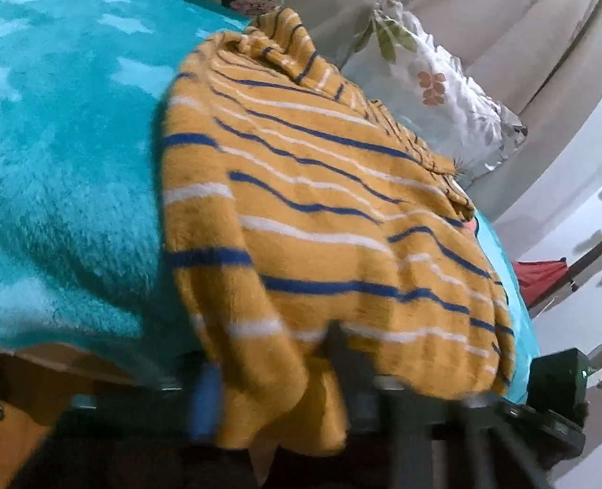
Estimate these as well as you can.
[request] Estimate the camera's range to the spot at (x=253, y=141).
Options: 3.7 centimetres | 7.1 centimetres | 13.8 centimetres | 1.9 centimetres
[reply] 13.8 centimetres
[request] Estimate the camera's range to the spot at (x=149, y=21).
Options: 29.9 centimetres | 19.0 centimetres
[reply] 19.0 centimetres
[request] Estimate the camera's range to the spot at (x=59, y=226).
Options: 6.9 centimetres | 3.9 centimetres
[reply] 6.9 centimetres
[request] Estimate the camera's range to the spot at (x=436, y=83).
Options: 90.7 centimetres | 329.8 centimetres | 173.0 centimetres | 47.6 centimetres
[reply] 47.6 centimetres
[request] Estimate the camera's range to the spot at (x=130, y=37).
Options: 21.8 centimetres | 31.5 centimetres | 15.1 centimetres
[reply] 15.1 centimetres
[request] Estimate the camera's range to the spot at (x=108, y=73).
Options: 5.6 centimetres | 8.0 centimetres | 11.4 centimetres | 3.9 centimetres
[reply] 11.4 centimetres
